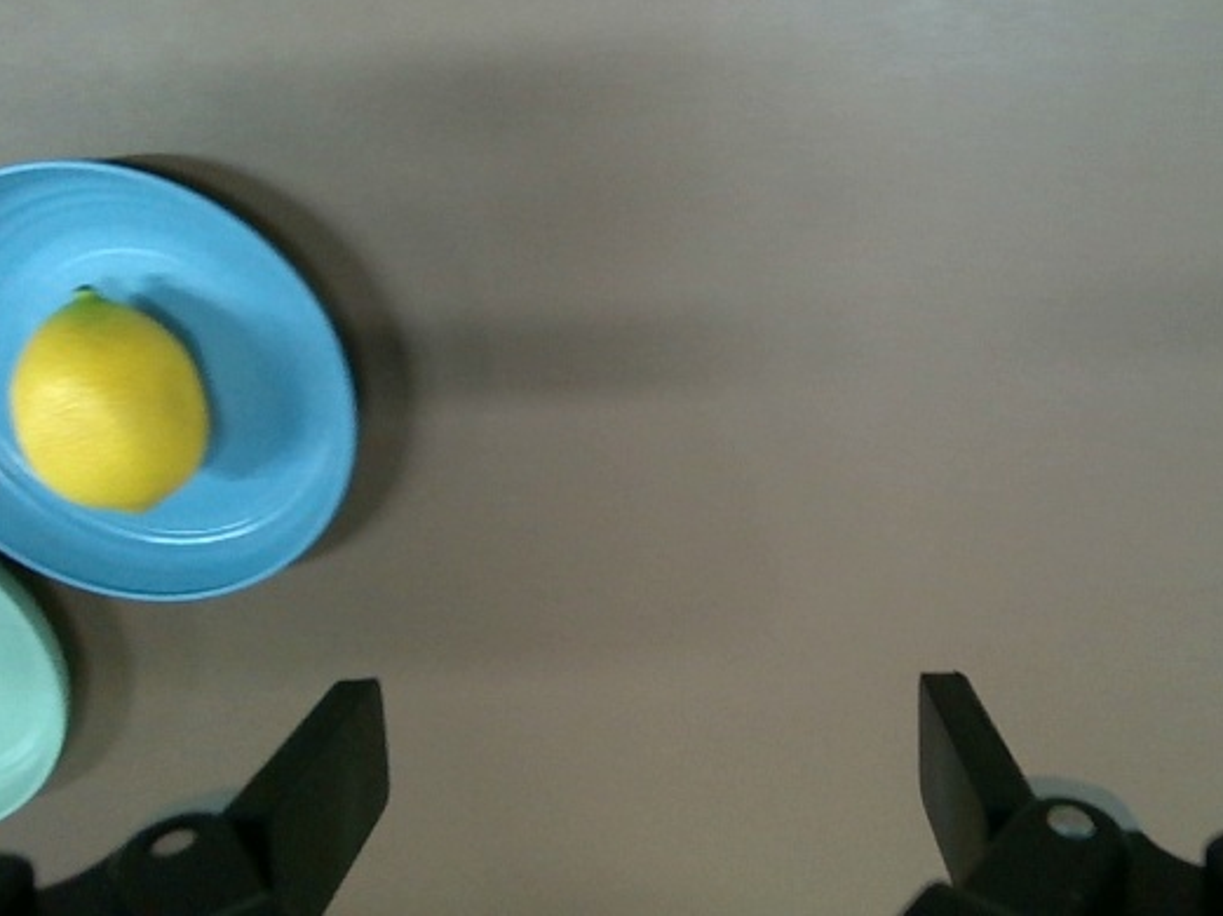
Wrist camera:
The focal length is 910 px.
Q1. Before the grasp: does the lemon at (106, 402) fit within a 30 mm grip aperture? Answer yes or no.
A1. No.

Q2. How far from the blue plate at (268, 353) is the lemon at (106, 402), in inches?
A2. 2.5

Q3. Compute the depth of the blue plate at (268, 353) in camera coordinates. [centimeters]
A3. 38.5

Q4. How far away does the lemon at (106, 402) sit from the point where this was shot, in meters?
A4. 0.339

